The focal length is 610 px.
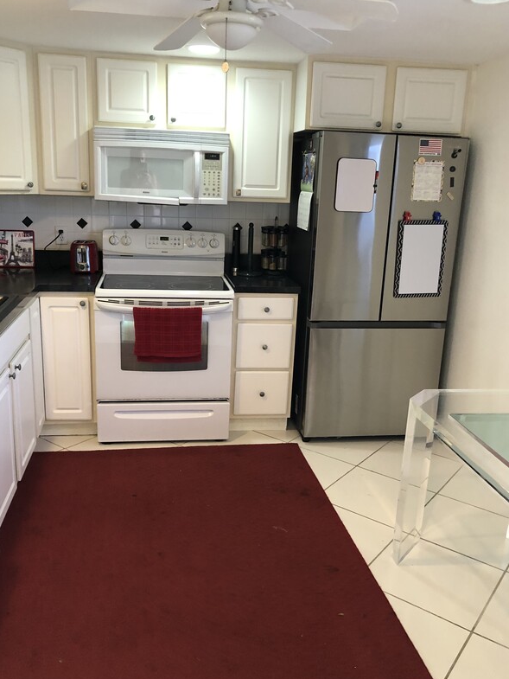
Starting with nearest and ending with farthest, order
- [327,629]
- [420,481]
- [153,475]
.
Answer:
[327,629]
[420,481]
[153,475]

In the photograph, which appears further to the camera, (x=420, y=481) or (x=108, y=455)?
(x=108, y=455)

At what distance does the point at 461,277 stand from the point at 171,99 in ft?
6.29

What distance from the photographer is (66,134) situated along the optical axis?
3414 mm

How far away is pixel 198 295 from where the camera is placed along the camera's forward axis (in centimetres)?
330

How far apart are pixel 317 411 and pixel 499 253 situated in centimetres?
130

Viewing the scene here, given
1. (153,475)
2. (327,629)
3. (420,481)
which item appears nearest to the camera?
(327,629)

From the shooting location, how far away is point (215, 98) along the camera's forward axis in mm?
3474

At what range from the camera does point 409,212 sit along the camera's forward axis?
10.9 ft

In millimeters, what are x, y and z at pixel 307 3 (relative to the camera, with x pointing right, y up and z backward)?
(155, 986, -1820)

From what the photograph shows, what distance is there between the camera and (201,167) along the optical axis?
3428mm

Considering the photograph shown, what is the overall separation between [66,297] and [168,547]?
4.83 ft

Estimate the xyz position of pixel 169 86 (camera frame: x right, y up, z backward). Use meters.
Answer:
(-0.47, 1.40, -3.42)

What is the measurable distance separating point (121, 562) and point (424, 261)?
87.2 inches

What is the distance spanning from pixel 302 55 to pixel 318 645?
111 inches

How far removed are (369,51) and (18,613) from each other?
117 inches

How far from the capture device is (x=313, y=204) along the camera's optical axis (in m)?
3.32

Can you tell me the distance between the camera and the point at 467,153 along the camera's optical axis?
3.38 m

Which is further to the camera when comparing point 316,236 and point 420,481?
point 316,236

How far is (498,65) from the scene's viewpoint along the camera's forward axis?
123 inches

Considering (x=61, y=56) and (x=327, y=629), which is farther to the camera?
(x=61, y=56)

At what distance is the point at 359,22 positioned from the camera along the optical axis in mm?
1960

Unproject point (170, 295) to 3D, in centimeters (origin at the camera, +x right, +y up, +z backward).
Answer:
(-45, 24, -329)
